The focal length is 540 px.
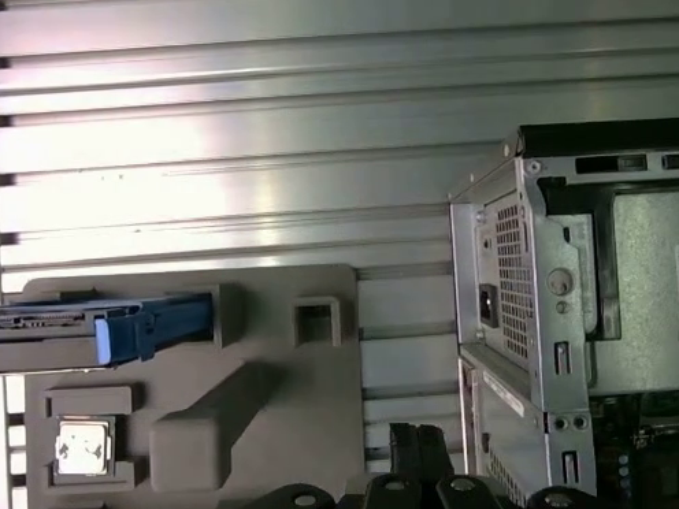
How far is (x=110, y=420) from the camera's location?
1.151ft

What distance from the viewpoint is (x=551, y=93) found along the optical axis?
35.8 cm

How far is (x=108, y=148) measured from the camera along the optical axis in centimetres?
37.2

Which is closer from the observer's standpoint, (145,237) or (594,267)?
(594,267)

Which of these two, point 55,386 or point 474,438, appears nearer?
point 474,438

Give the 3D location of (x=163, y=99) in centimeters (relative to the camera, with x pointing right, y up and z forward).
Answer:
(-11.8, 10.5, 37.1)

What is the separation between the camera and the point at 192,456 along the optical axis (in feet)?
0.717

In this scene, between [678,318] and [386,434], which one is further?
[386,434]

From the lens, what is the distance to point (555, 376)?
185 mm

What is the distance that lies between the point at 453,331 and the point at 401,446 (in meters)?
0.222

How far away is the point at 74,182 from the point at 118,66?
0.084 meters

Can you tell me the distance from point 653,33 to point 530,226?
0.267m

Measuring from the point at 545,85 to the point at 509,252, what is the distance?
15.6 cm

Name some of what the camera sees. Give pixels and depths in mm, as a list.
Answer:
- disk [37, 322]: 214 mm
- grey fixture [267, 374]: 359 mm
- open computer case [529, 264]: 191 mm

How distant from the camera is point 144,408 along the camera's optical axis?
360 mm

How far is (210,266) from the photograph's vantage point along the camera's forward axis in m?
0.368

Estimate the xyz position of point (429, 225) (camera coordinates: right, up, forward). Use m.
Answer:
(0.060, 0.020, 0.361)

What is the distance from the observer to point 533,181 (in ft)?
0.629
